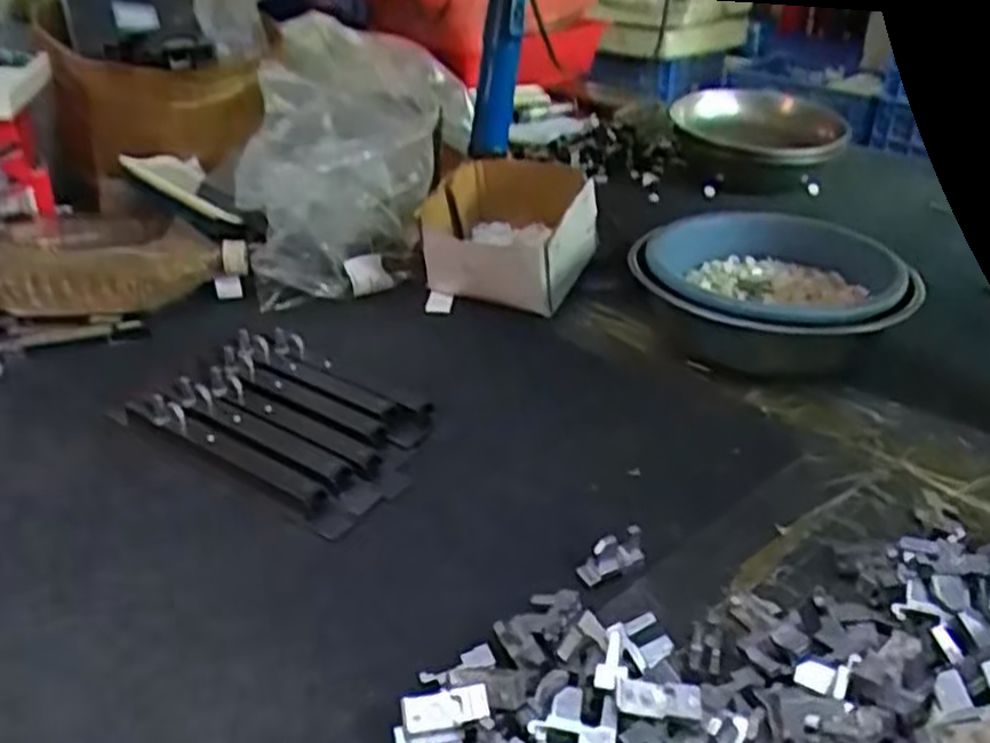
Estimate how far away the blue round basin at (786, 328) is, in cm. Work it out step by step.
Opposite edges: (626, 265), (918, 310)
Real size ≈ 25.1 cm
Size in the image = √((918 − 626)² + (310 − 265)²) = 295 px
Focal length ≈ 850 px
Depth = focal length × real size ÷ size in the image = 850 × 25.1 ÷ 295 = 72.3 cm
